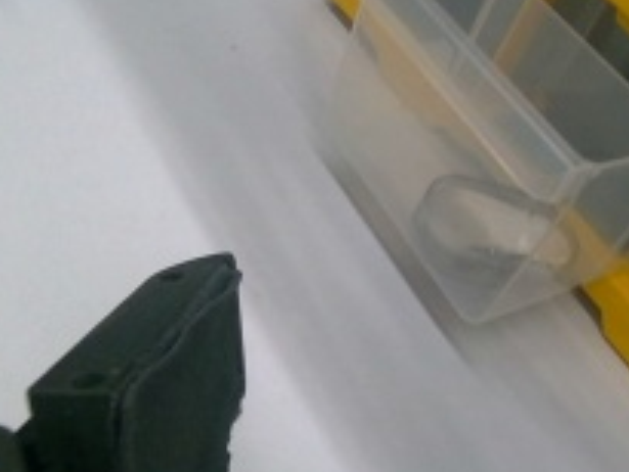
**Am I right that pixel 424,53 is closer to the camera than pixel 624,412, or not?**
Yes

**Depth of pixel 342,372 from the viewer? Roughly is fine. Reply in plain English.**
In camera coordinates, pixel 342,372 has a depth of 23 centimetres.

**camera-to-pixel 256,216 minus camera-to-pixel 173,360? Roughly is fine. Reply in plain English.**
Seen from the camera, pixel 256,216 lies further off than pixel 173,360 by about 19 centimetres.

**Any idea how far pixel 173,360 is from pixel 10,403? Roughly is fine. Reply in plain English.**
The real-world distance between pixel 173,360 and pixel 10,403 is approximately 14 centimetres.

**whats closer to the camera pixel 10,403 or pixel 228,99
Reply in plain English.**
Out of pixel 10,403 and pixel 228,99, closest to the camera is pixel 10,403.

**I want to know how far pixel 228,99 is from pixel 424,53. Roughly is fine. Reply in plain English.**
Pixel 228,99 and pixel 424,53 sit about 13 centimetres from each other.

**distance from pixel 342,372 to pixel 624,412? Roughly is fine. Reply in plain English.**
As the crow flies, pixel 342,372 to pixel 624,412 is 12 centimetres.

